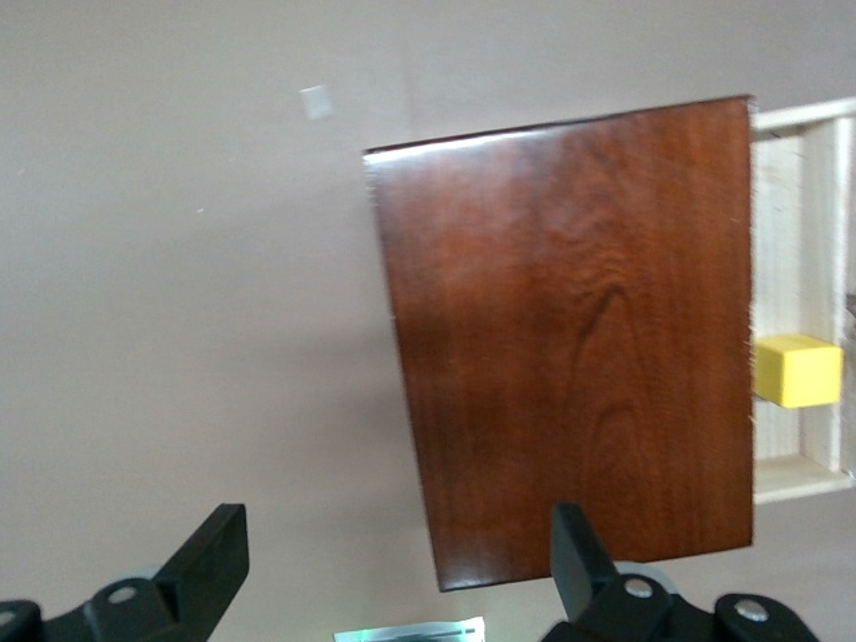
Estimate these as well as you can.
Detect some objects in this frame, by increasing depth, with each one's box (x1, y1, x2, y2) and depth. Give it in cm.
1. brown wooden box: [365, 98, 753, 590]; 36.1 cm
2. yellow cube: [754, 334, 843, 408]; 42.6 cm

